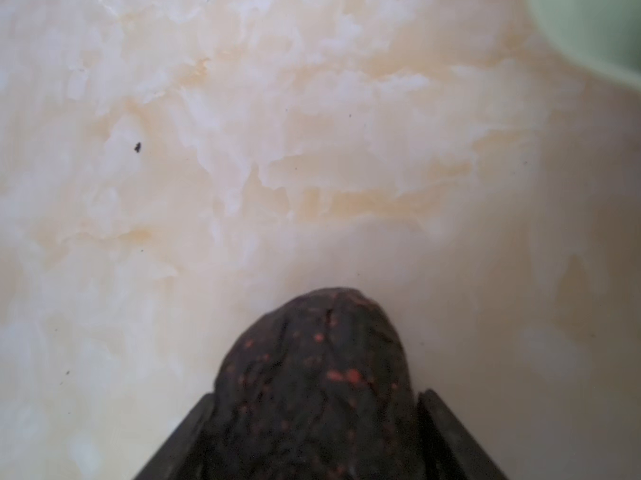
* **sensor-to-surface at (x=170, y=380) distance (cm):** 12.5
* **farther from lens, the surface at (x=251, y=262) or the surface at (x=69, y=162):** surface at (x=69, y=162)
* **depth of the surface at (x=236, y=251) (cm):** 12.5
* **depth to the surface at (x=218, y=190) (cm):** 13.1
